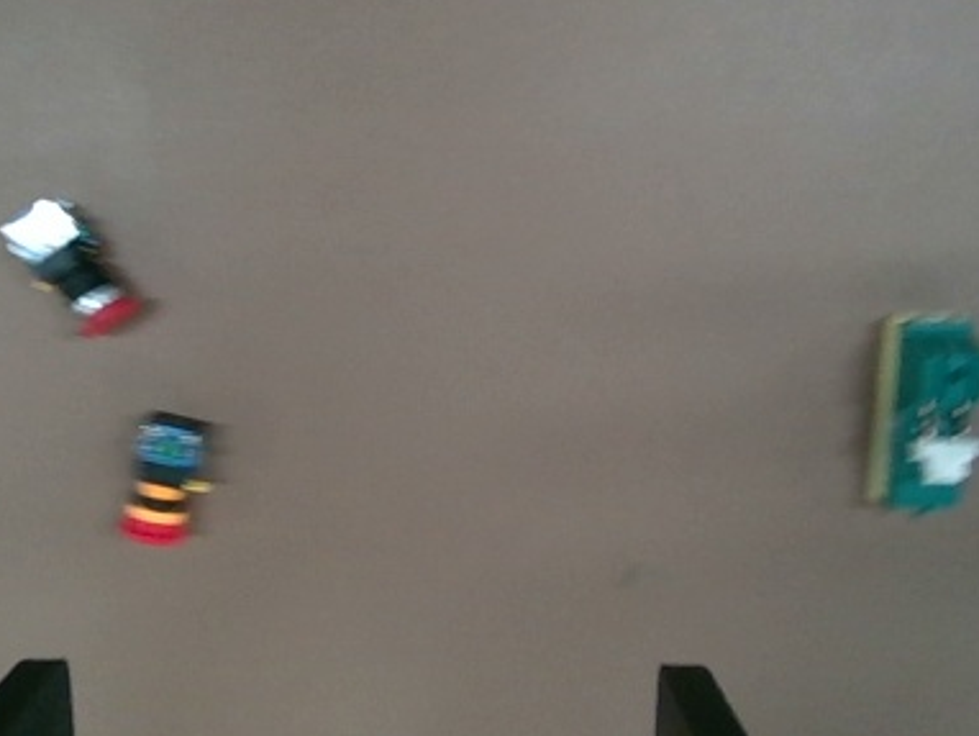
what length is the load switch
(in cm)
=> 12.6
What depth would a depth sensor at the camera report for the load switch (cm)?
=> 60.1
